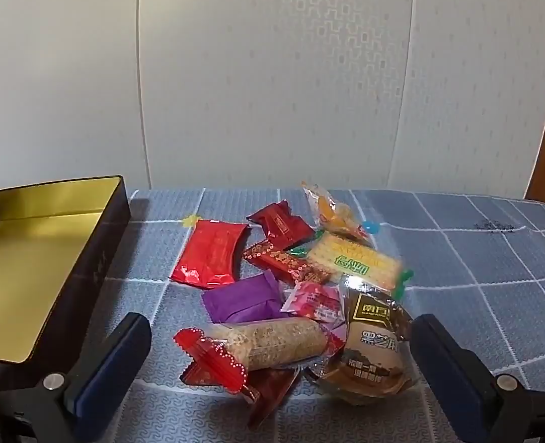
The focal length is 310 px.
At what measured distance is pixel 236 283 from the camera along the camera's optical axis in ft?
0.800

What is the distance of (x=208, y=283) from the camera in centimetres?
26.3

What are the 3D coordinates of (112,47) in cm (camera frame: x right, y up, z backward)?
(-23.6, 25.7, -35.9)

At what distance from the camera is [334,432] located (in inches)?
6.27

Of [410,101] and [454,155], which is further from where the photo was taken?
[454,155]

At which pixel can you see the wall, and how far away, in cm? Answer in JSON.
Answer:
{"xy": [282, 23], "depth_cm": 36.0}

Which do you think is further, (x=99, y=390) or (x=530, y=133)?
(x=530, y=133)

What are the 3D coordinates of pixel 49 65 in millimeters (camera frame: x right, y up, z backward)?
(-362, 252, -356)

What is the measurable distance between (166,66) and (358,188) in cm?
35.5

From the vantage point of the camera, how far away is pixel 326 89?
1.353ft

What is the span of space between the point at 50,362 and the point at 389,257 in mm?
303

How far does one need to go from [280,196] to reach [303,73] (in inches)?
7.07

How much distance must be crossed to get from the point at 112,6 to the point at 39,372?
457 millimetres

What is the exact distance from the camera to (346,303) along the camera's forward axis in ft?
0.759

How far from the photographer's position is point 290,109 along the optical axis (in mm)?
427

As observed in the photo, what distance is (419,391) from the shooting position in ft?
0.589

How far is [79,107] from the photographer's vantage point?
1.315ft

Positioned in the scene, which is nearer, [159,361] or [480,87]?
[159,361]
